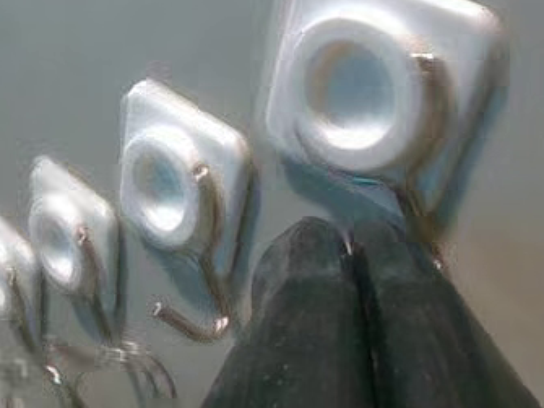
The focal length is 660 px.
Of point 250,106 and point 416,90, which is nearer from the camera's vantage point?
point 416,90

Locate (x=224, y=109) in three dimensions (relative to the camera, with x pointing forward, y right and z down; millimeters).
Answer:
(154, -11, -22)

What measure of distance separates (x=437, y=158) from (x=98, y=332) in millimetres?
158

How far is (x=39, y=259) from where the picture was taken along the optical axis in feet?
0.738

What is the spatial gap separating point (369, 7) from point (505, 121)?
0.031 m

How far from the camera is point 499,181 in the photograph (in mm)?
112

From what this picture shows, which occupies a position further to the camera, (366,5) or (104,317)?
(104,317)

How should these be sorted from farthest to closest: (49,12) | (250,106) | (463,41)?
1. (49,12)
2. (250,106)
3. (463,41)

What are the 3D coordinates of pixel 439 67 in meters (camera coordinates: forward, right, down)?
(0.111, 0.028, -0.023)

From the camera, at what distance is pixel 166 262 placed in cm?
19.4

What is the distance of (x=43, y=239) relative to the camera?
0.221 m

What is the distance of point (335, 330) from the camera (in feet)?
0.223

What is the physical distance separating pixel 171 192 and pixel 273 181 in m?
0.032

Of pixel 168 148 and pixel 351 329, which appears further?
pixel 168 148

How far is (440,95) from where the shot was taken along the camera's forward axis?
11.3 cm

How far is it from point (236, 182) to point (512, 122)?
0.227 feet

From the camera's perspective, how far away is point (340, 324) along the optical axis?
0.228 ft

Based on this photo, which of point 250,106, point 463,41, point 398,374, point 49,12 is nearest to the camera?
point 398,374

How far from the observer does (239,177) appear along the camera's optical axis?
15.6 centimetres

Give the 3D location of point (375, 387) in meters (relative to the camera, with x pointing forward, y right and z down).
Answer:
(0.067, 0.011, 0.019)

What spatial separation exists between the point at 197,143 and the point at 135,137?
2.3 centimetres

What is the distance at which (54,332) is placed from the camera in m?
0.258
